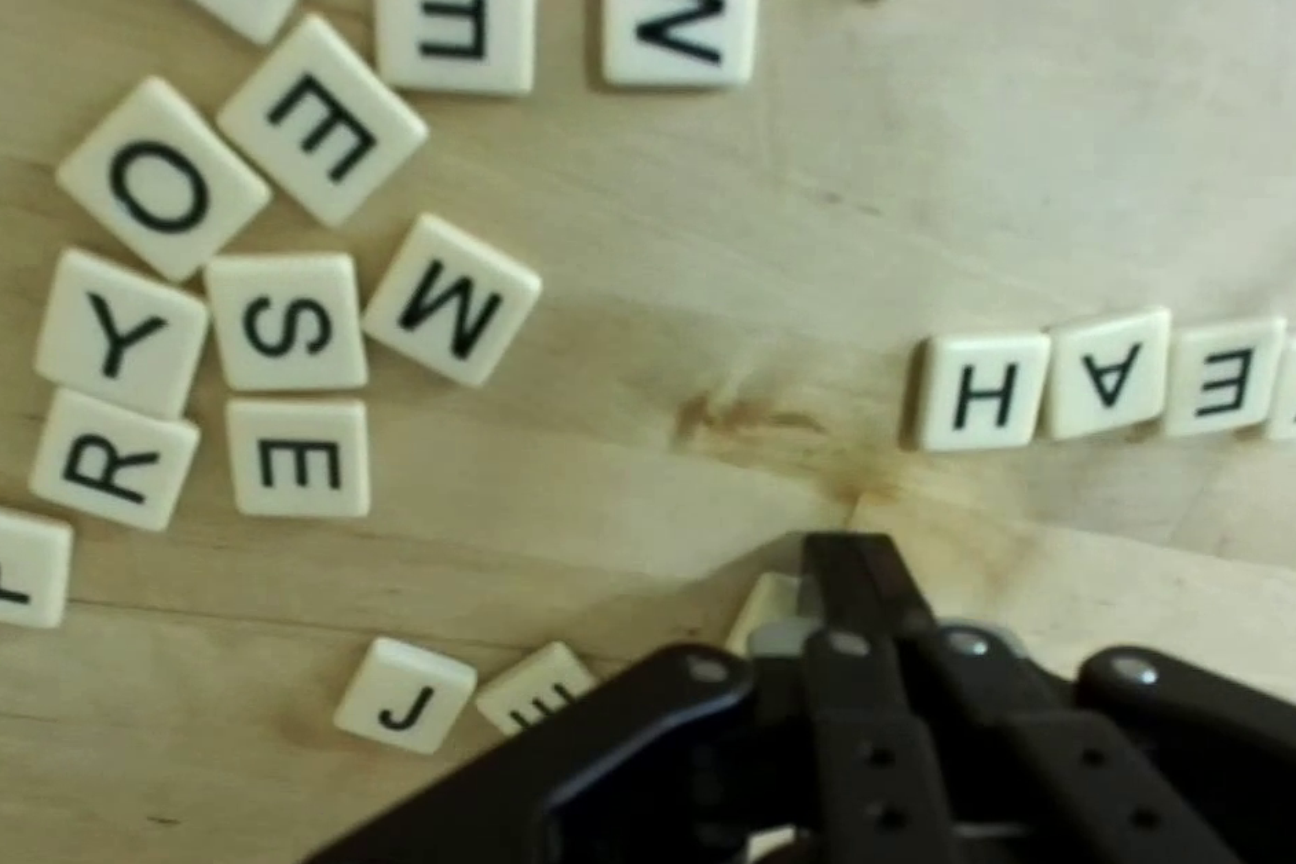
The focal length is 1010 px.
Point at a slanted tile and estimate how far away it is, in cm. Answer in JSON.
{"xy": [154, 176], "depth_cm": 12.5}
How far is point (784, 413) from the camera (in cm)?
15.8
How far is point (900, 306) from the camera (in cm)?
15.1
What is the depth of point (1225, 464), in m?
0.17
